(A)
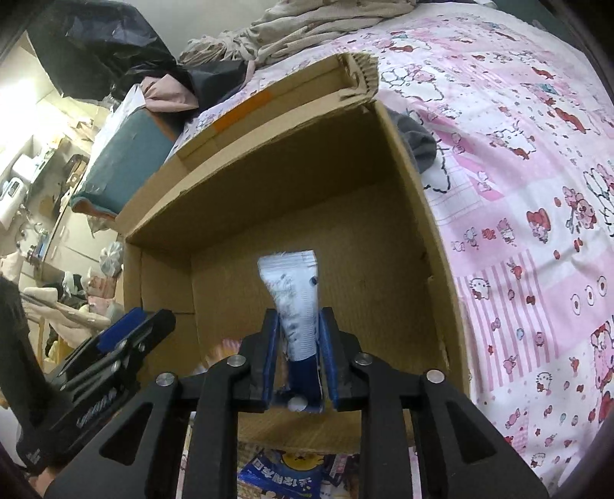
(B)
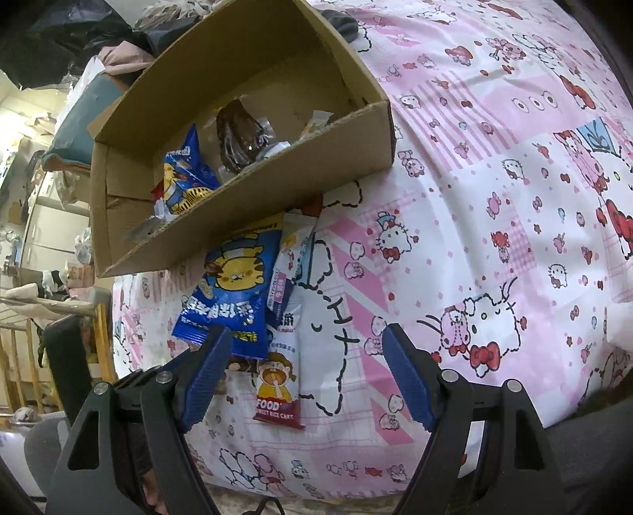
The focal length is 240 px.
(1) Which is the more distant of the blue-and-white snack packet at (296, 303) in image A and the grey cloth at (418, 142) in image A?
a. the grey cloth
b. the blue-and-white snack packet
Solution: a. the grey cloth
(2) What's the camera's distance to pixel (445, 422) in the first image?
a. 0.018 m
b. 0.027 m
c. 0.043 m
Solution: c. 0.043 m
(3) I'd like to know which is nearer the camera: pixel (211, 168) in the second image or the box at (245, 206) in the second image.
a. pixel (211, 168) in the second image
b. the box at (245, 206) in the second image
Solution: b. the box at (245, 206) in the second image
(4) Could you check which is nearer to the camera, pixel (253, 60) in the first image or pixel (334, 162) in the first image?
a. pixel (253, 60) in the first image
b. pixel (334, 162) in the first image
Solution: b. pixel (334, 162) in the first image
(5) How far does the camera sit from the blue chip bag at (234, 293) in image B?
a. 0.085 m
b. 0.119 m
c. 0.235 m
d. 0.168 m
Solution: d. 0.168 m
